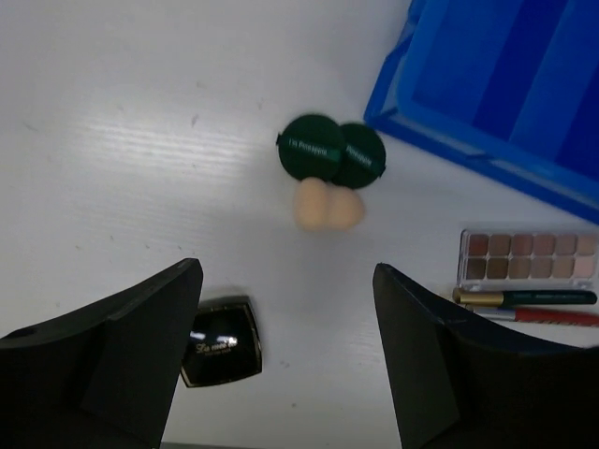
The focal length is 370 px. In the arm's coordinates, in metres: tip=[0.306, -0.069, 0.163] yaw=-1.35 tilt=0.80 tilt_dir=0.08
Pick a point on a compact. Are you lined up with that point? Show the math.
Compact: pixel (223, 353)
Spot straight below the gripper: (268, 231)
Gap right in the image ≈ -0.036 m
Gap up in the image ≈ -0.093 m
Image right, in the arm's axes = (cos(yaw), sin(yaw)) = (cos(-1.35), sin(-1.35)) = (0.219, -0.976)
Image up, in the arm's axes = (-sin(yaw), cos(yaw)) = (0.976, 0.219)
Move = gap right · image right + gap up · image up = -0.036 · (0.219, -0.976) + (-0.093) · (0.976, 0.219) = (-0.099, 0.015) m
New position = tip + move = (0.306, -0.069) + (-0.099, 0.015) = (0.207, -0.054) m
Length of the move = √((-0.099)² + 0.015²) = 0.100 m
Lined up (within 0.02 m)? 0.100 ≥ 0.02, so no
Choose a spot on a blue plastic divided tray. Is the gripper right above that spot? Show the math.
Blue plastic divided tray: pixel (488, 83)
Spot straight below the gripper: (268, 231)
Gap right in the image ≈ 0.171 m
Gap up in the image ≈ 0.117 m
Image right, in the arm's axes = (cos(yaw), sin(yaw)) = (cos(-1.35), sin(-1.35)) = (0.219, -0.976)
Image up, in the arm's axes = (-sin(yaw), cos(yaw)) = (0.976, 0.219)
Move = gap right · image right + gap up · image up = 0.171 · (0.219, -0.976) + 0.117 · (0.976, 0.219) = (0.152, -0.141) m
New position = tip + move = (0.306, -0.069) + (0.152, -0.141) = (0.458, -0.210) m
Length of the move = √(0.152² + (-0.141)²) = 0.207 m
Lined up (within 0.02 m)? 0.207 ≥ 0.02, so no
